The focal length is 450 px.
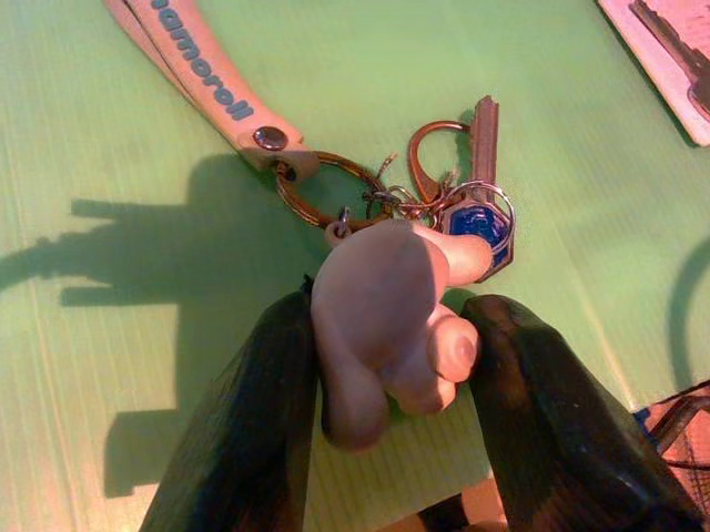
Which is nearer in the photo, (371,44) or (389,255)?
(389,255)

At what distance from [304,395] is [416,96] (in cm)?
9.9

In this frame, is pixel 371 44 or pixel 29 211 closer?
pixel 29 211

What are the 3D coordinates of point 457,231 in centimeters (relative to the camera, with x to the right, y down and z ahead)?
(2.6, -0.9, 11.4)

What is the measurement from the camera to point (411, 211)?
11.9cm

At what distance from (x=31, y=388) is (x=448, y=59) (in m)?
0.142

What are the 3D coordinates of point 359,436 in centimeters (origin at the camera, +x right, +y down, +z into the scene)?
(0.1, 3.1, 8.4)

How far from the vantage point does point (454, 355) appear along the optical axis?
0.274 feet

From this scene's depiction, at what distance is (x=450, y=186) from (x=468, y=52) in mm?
51

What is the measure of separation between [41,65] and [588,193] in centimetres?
15.7

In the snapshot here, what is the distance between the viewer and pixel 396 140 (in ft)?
0.429

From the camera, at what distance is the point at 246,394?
2.59 inches

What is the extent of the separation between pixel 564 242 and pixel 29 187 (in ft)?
0.463

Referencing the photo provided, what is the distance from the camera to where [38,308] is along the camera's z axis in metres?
0.100

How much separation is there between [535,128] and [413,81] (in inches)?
1.60

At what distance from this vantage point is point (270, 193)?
11.9cm

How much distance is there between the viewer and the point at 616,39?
0.498ft

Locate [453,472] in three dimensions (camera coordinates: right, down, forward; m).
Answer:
(0.022, 0.047, 0.103)

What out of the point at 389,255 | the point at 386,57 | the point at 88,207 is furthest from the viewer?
the point at 386,57

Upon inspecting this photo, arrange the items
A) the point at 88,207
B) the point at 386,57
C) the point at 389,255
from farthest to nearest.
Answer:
the point at 386,57, the point at 88,207, the point at 389,255

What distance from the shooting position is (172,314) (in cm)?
10.5

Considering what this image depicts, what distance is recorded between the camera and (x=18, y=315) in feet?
0.323
